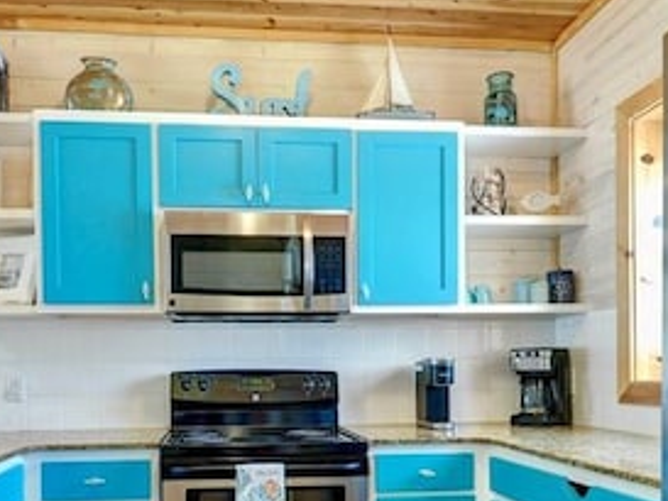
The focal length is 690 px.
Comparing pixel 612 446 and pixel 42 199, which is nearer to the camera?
pixel 612 446

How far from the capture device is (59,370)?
2.99 metres

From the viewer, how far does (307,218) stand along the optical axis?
283cm

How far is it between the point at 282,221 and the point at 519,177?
1.36 m

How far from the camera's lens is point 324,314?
9.36ft

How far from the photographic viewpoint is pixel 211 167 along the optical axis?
9.46ft

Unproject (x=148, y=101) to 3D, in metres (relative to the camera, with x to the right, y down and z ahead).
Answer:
(-0.87, -0.66, 3.30)

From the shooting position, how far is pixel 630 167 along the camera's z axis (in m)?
2.96

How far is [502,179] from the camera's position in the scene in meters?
3.36

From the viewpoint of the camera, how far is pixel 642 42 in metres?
2.93

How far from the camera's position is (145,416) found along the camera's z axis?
301 cm

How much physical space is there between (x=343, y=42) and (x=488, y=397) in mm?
1811

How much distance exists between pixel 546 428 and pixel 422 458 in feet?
2.12

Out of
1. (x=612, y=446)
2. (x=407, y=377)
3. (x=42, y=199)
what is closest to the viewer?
(x=612, y=446)

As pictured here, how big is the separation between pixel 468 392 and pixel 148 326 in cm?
154

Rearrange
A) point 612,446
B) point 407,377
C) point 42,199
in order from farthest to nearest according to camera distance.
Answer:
point 407,377
point 42,199
point 612,446

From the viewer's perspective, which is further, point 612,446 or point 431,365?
point 431,365

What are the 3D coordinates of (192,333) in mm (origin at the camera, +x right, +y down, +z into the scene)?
(-652, 394, 3085)

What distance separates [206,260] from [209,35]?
3.91 ft

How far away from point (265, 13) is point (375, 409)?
72.4 inches

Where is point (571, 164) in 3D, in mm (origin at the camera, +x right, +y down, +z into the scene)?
(1089, -358, 3437)

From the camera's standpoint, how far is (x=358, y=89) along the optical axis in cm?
348
